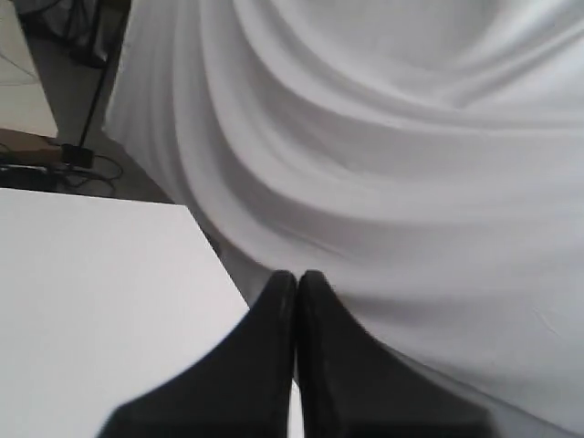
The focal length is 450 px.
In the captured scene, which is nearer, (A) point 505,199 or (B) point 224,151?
(A) point 505,199

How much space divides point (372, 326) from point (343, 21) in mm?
933

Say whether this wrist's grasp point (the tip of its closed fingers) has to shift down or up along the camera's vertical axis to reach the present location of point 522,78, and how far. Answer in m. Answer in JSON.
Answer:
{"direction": "up", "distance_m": 0.310}

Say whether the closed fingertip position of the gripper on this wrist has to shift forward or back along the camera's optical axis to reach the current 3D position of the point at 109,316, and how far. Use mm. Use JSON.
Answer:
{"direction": "forward", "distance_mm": 647}

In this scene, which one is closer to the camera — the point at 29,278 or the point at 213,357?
the point at 213,357

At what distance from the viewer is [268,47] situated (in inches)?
63.50

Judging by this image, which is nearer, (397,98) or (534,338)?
(534,338)

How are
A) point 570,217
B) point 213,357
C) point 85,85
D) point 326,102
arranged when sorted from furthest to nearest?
1. point 85,85
2. point 326,102
3. point 570,217
4. point 213,357

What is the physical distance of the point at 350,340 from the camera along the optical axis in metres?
0.080

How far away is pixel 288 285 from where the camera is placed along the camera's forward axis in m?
0.108

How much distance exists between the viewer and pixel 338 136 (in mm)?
1359

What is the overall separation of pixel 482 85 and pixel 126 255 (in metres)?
0.898

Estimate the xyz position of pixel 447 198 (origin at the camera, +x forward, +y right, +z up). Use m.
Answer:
(1.127, 0.390, 0.007)

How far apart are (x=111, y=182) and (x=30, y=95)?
58.06 inches

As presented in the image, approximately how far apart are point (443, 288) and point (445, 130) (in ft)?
1.293

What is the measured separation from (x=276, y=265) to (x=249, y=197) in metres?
0.282

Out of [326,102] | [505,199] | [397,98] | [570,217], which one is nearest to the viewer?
[570,217]

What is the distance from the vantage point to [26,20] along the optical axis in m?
4.542

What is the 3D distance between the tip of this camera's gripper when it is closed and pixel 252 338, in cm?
4.2

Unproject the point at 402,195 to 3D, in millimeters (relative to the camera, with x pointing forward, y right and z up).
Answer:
(1214, 301, 15)

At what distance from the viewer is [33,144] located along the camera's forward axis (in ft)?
8.368

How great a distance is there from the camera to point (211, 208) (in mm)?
1836

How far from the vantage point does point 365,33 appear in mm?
1362

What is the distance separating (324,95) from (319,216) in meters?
0.380

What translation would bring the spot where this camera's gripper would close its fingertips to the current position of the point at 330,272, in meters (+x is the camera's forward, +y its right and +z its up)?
(1.255, 0.119, -0.184)

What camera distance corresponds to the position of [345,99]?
1.347m

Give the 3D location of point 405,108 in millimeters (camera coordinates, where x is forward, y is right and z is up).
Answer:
(1200, 304, 248)
